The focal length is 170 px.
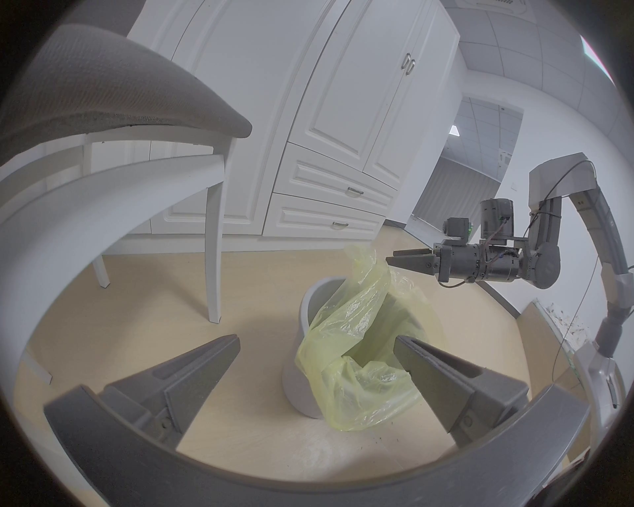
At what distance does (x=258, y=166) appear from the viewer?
1.648 ft

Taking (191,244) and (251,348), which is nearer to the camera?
(251,348)

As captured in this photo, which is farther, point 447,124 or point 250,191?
point 447,124

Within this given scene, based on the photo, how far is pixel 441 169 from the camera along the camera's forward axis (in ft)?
15.434

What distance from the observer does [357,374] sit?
16.0 centimetres

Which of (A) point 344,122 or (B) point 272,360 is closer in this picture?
(B) point 272,360

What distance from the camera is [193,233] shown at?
0.507 metres

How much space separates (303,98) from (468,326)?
1403 millimetres

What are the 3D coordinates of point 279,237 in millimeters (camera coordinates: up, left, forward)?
(73, 165, 733)

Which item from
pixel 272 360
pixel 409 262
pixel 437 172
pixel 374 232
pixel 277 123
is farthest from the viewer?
pixel 437 172

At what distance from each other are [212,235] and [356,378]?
0.297 m

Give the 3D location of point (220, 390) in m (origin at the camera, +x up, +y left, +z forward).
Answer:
(-0.275, 0.196, 0.258)

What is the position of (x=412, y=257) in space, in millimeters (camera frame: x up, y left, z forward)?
(-5, -131, 219)

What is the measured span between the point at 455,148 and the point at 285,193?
5883mm

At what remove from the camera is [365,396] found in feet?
0.463

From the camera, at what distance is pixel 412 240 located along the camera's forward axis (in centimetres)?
205.8

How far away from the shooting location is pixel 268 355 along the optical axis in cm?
36.8

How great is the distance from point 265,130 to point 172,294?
55.5 cm

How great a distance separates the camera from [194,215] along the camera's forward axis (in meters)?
0.479

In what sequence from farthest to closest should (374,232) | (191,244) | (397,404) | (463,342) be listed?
(374,232) → (463,342) → (191,244) → (397,404)

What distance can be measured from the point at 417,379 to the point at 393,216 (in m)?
2.433

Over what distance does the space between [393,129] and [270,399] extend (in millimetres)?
1095

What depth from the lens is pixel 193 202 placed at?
0.454 m
